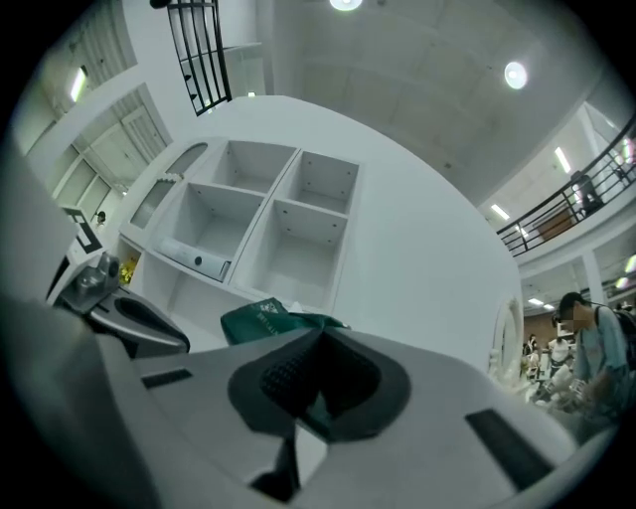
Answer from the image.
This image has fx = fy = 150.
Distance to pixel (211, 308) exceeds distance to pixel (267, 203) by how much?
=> 3.1 inches
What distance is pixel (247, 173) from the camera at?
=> 30.9 inches
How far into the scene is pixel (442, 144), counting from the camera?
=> 92.2 inches
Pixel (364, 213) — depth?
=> 30.9 inches
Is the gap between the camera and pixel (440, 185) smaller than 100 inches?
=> yes
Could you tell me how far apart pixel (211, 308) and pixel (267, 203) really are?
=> 20.1 inches
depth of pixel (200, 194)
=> 21.3 inches
